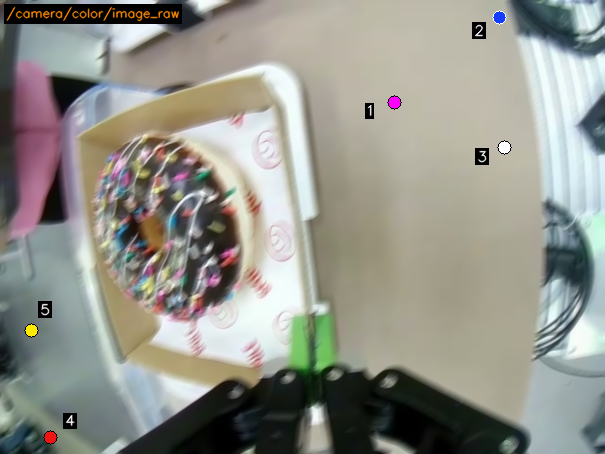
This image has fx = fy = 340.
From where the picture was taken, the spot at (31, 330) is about 2438 mm away.
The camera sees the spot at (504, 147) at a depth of 308 mm.
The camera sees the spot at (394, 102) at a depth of 340 mm.
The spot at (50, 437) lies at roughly 2888 mm from the camera.
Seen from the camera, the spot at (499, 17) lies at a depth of 279 mm.
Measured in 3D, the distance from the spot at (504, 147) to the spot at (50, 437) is 5031 mm.
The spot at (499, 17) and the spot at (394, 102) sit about 165 mm from each other.
